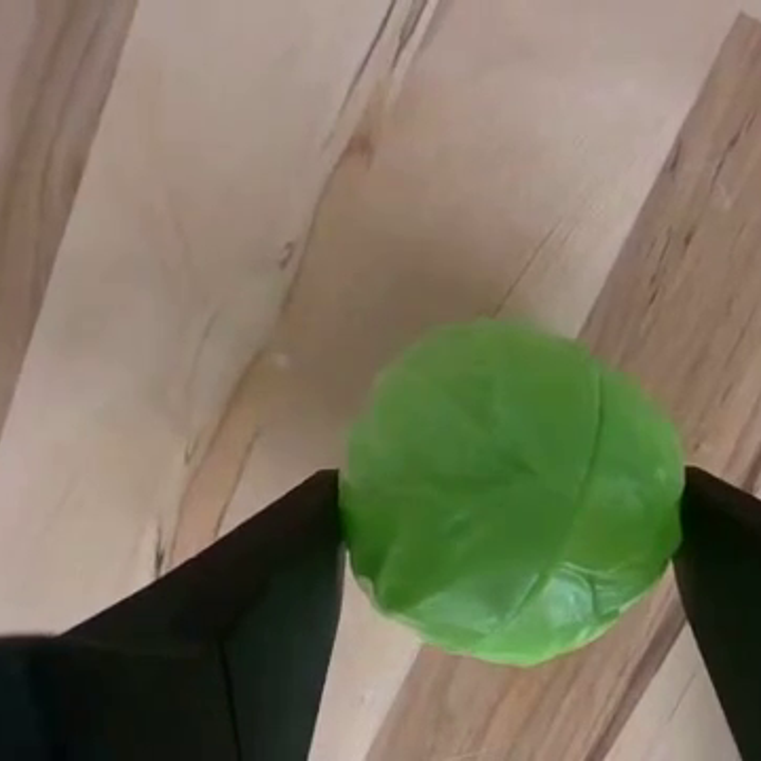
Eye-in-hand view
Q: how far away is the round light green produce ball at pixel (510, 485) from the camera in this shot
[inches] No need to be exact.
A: roughly 3 inches
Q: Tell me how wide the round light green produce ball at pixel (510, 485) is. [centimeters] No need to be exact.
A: roughly 5 centimeters
